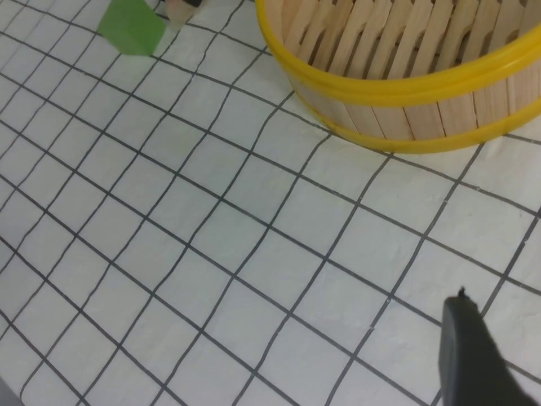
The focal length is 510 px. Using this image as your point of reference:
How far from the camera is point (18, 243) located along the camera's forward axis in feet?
1.44

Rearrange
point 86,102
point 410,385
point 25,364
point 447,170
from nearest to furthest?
point 410,385 → point 447,170 → point 25,364 → point 86,102

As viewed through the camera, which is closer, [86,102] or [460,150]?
[460,150]

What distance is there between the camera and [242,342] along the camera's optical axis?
314 mm

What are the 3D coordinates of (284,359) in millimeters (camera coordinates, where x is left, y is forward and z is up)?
(-8, 299, -91)

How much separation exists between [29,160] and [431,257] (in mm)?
369

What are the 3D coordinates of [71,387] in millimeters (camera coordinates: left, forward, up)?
(134, 356, -124)

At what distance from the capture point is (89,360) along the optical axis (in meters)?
0.36

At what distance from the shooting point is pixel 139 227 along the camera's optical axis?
1.274 ft

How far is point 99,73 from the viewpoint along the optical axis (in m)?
0.49

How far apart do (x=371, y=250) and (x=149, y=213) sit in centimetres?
17.5

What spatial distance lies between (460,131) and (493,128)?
1.9 cm

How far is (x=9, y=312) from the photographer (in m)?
0.41

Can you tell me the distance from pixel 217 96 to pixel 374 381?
9.67 inches

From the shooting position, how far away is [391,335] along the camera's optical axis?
0.910ft

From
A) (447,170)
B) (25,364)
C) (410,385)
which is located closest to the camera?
(410,385)

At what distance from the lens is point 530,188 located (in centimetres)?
27.6

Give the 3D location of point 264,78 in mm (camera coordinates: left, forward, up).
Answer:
(4, 393, 95)

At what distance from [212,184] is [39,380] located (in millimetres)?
182

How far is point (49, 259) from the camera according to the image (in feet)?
1.36

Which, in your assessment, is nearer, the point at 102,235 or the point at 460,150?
the point at 460,150

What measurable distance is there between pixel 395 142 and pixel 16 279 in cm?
31.4

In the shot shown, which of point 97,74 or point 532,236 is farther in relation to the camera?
point 97,74
